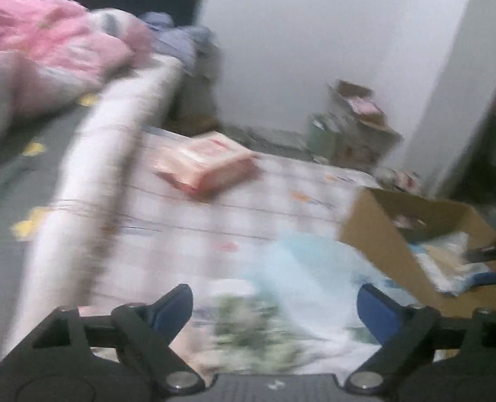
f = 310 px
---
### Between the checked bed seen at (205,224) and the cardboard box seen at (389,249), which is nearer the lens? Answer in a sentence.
Checking the cardboard box seen at (389,249) against the checked bed seen at (205,224), the one with less depth is the cardboard box.

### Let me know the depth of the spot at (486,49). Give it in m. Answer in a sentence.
The spot at (486,49) sits 1.189 m from the camera.

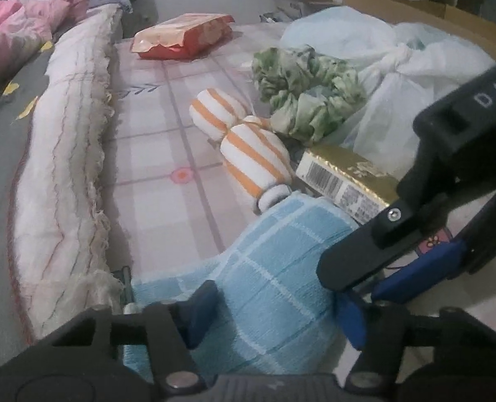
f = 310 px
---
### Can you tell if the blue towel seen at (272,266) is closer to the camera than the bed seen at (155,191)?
yes

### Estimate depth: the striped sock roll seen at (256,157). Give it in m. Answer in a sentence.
The distance from the camera to the striped sock roll seen at (256,157) is 0.203 m.

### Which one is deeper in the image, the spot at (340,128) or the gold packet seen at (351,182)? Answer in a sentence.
For the gold packet seen at (351,182) versus the spot at (340,128), the deeper object is the spot at (340,128).

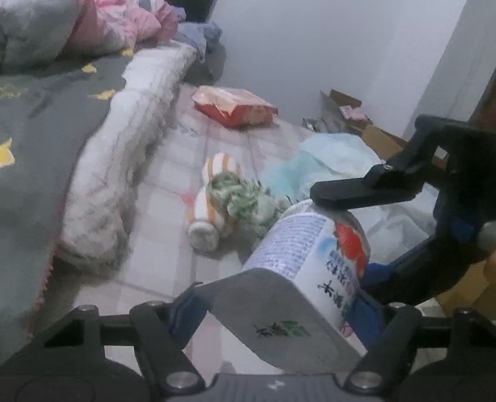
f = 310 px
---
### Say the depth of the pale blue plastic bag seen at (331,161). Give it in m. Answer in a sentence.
In this image, the depth of the pale blue plastic bag seen at (331,161) is roughly 0.367 m.

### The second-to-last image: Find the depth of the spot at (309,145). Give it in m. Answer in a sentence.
The z-distance from the camera to the spot at (309,145) is 0.223 m.

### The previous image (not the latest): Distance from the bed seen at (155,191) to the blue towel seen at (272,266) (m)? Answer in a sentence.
The blue towel seen at (272,266) and the bed seen at (155,191) sit about 0.129 m from each other.

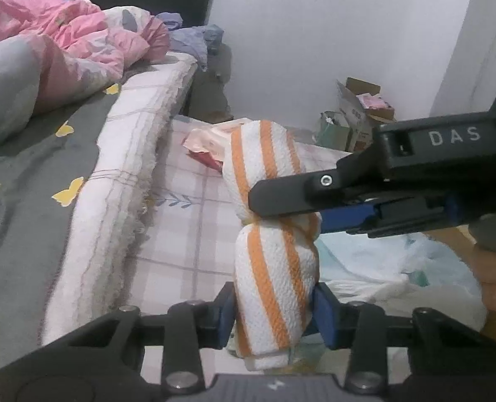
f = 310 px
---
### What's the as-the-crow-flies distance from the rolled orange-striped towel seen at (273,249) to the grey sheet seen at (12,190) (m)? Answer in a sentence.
The grey sheet seen at (12,190) lies at a distance from the rolled orange-striped towel seen at (273,249) of about 0.360 m.

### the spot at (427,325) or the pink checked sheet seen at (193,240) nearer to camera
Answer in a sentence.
Of the spot at (427,325) and the pink checked sheet seen at (193,240), the one in front from the camera's view is the spot at (427,325).

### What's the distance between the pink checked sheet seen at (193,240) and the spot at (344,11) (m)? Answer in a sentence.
The actual distance between the pink checked sheet seen at (193,240) and the spot at (344,11) is close to 1.926 m.

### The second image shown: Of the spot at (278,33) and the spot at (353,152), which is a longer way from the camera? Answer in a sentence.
For the spot at (278,33) versus the spot at (353,152), the deeper object is the spot at (278,33).

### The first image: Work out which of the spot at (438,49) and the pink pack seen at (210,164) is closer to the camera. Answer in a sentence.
In the depth comparison of the spot at (438,49) and the pink pack seen at (210,164), the closer one is the pink pack seen at (210,164).

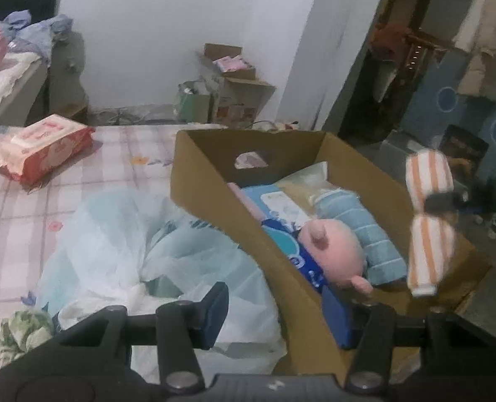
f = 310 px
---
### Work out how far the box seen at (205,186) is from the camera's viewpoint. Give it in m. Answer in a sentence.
Measured from the camera, the box seen at (205,186) is 0.347 m away.

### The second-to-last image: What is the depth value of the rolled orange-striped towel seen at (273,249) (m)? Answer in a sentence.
The camera sees the rolled orange-striped towel seen at (273,249) at a depth of 0.138 m.

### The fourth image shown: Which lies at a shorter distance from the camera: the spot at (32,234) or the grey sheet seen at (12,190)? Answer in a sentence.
Of the spot at (32,234) and the grey sheet seen at (12,190), nearest the camera position is the spot at (32,234).

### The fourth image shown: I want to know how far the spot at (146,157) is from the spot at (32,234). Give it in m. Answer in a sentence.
The distance of the spot at (146,157) from the spot at (32,234) is about 0.209 m.

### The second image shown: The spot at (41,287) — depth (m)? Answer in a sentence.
The distance from the camera to the spot at (41,287) is 0.120 m.

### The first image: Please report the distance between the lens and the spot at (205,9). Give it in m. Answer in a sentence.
Measured from the camera, the spot at (205,9) is 1.622 m away.

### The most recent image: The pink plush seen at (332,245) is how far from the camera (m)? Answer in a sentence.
In camera coordinates, the pink plush seen at (332,245) has a depth of 0.345 m.

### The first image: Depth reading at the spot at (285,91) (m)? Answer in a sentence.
The z-distance from the camera to the spot at (285,91) is 1.961 m.

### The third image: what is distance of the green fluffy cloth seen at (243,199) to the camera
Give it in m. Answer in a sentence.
The distance between the lens and the green fluffy cloth seen at (243,199) is 0.258 m.

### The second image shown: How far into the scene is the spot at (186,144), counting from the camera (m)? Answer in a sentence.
The spot at (186,144) lies at roughly 0.281 m from the camera.

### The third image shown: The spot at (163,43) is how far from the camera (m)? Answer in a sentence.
Looking through the camera, the spot at (163,43) is about 1.093 m away.

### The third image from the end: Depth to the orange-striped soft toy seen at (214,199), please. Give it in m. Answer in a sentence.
The orange-striped soft toy seen at (214,199) lies at roughly 0.272 m from the camera.

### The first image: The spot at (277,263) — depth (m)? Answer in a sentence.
The camera sees the spot at (277,263) at a depth of 0.322 m.

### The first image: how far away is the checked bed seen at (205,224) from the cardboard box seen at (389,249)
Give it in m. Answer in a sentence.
The direct distance between the cardboard box seen at (389,249) and the checked bed seen at (205,224) works out to 0.267 m.

